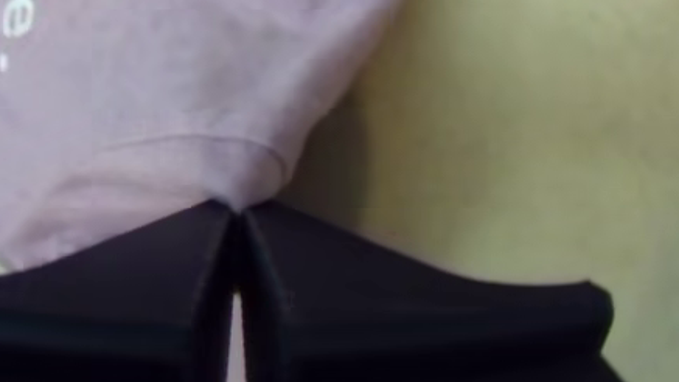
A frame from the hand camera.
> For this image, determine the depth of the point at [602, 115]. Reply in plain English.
Somewhere near 0.137 m.
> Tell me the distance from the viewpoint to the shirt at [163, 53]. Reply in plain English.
About 0.166 m from the camera.
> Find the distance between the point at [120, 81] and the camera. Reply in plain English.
That's 0.174 m.
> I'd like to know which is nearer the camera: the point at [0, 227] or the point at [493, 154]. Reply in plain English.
The point at [493, 154], it seems.
